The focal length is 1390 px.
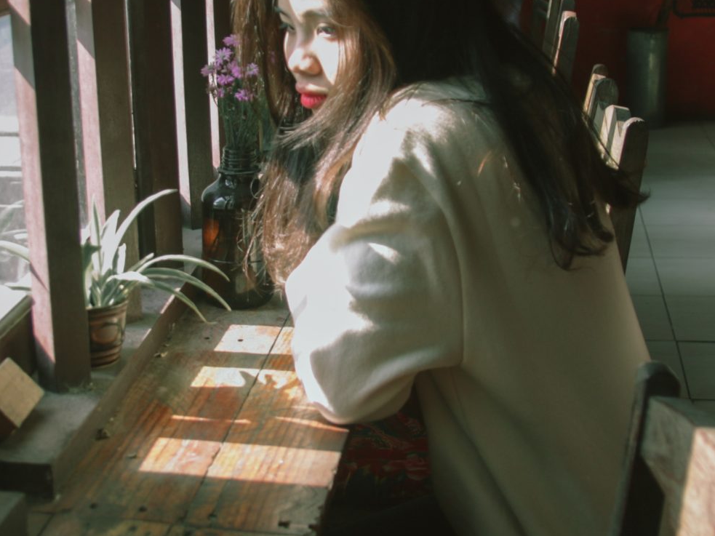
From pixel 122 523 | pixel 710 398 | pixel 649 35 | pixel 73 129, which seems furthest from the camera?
pixel 649 35

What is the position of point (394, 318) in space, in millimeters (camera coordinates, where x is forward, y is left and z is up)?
(1583, -42, -56)

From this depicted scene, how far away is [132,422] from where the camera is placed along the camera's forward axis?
73.6 inches

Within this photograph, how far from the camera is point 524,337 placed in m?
1.62

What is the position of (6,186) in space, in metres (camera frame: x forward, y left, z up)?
(1.80, 0.46, 0.11)

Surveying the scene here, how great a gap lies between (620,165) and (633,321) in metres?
0.49

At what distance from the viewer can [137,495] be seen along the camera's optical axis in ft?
5.41

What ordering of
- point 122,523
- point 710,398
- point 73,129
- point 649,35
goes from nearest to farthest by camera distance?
point 122,523 → point 73,129 → point 710,398 → point 649,35

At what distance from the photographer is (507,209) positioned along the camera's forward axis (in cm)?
160

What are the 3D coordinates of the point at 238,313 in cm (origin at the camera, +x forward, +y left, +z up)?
(232, 20, -8)

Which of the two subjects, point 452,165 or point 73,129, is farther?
point 73,129

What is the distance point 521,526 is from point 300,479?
275 mm

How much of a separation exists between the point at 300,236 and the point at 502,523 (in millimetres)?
534

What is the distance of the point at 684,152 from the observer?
22.9 feet

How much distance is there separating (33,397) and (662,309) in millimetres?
3243

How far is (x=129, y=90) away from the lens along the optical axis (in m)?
2.18

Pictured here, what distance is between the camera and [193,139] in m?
2.61

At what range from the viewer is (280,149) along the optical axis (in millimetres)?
2029

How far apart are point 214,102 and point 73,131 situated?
1069mm

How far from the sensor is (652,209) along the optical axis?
593 cm

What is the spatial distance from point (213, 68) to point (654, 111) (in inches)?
217

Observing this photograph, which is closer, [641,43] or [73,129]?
[73,129]
